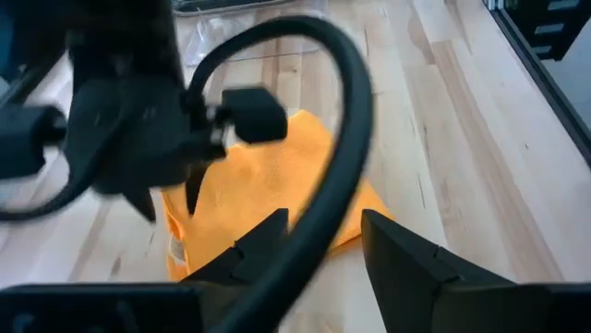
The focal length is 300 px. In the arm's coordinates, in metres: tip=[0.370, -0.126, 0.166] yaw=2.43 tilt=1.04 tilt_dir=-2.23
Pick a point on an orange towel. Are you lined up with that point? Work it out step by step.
Orange towel: pixel (263, 180)
Going straight down, the gripper lands at: (330, 323)
Gap right in the picture: about -0.060 m
Gap up in the picture: about 0.134 m
Picture right, in the arm's axes = (cos(yaw), sin(yaw)) = (cos(2.43), sin(2.43)) = (-0.757, 0.653)
Picture up, in the arm's axes = (-sin(yaw), cos(yaw)) = (-0.653, -0.757)
Move = gap right * picture right + gap up * picture up = -0.060 * (-0.757, 0.653) + 0.134 * (-0.653, -0.757) = (-0.042, -0.141) m
Goal = tip + move = (0.370, -0.126) + (-0.042, -0.141) = (0.328, -0.267) m
Length of the move = sqrt((-0.042)^2 + (-0.141)^2) = 0.147 m
Lined up (within 0.02 m)? 0.147 >= 0.02, so no
